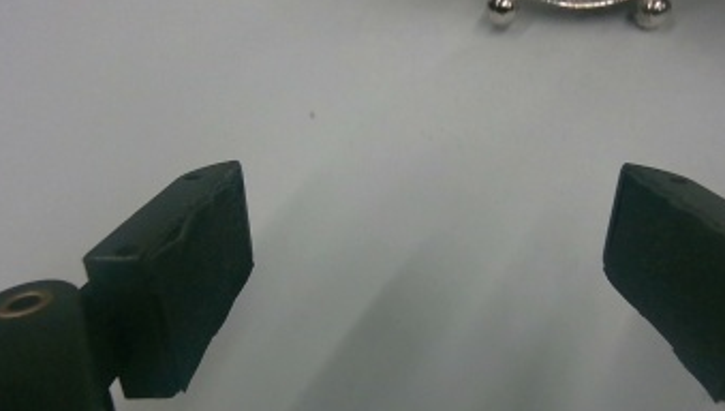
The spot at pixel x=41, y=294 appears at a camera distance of seven centimetres.
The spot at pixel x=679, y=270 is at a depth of eight centimetres.
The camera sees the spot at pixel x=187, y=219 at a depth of eight centimetres.
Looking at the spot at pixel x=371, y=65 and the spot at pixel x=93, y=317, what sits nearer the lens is the spot at pixel x=93, y=317.
